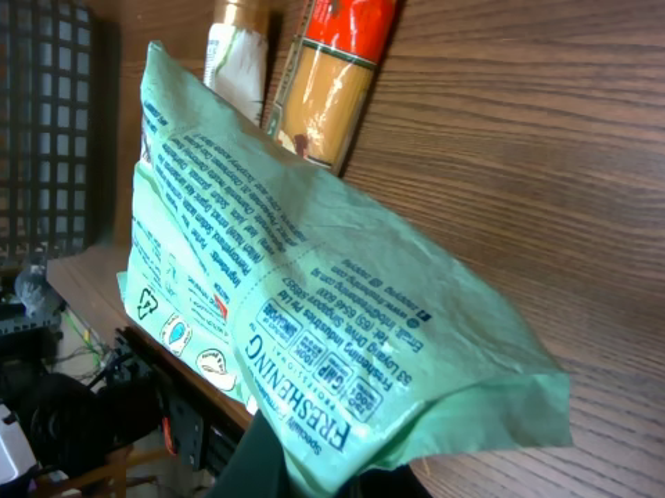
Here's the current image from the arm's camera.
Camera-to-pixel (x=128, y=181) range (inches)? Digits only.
24.3
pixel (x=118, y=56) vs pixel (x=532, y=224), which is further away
pixel (x=118, y=56)
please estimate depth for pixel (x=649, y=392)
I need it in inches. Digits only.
8.8
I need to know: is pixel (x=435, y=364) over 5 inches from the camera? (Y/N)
N.
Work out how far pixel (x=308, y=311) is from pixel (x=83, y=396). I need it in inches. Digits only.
18.4
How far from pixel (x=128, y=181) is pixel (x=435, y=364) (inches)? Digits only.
25.0
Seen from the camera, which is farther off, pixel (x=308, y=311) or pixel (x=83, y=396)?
pixel (x=83, y=396)
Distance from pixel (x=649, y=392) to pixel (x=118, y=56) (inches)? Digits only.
27.4
